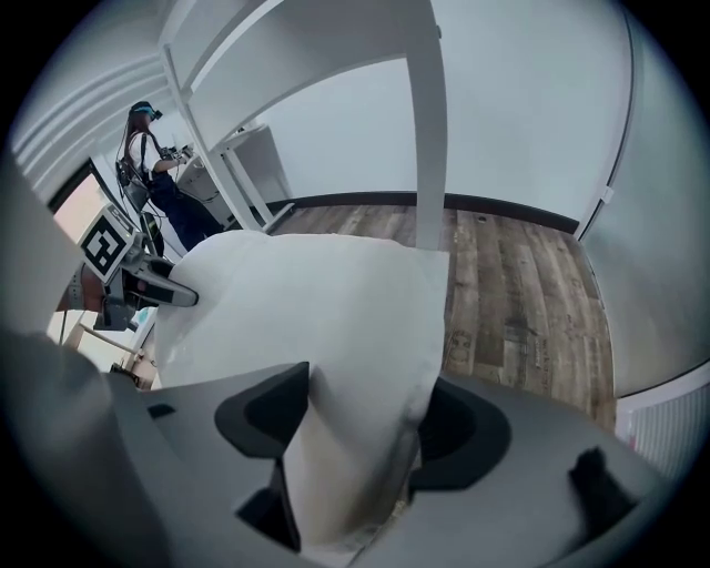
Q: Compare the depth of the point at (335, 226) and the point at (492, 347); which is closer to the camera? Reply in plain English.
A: The point at (492, 347) is nearer.
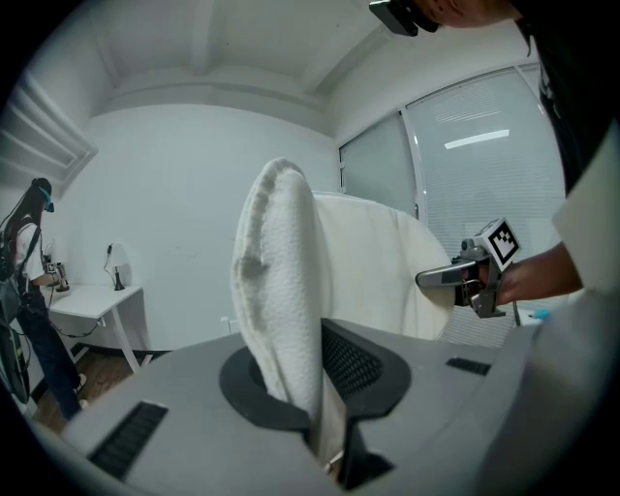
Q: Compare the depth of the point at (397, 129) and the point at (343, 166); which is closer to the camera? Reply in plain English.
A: The point at (397, 129) is nearer.
